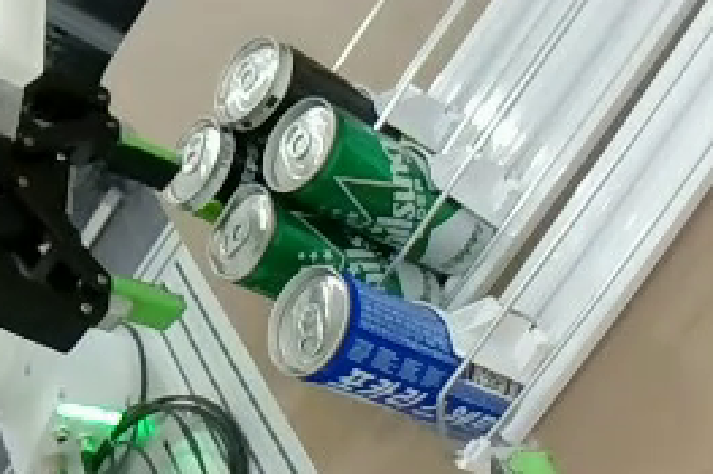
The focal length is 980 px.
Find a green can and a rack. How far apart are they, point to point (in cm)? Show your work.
Green can: pixel (359, 180), depth ≈ 48.3 cm
Rack: pixel (630, 44), depth ≈ 52.0 cm
Offset across the image ≈ 17.5 cm
Depth offset = 52.0 - 48.3 = 3.7 cm
Straight-line distance = √(offset across the image² + depth offset²) = √(17.5² + 3.7²) = 17.9 cm
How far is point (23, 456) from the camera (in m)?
1.011
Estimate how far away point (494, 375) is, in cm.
47.5
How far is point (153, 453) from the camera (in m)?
0.975
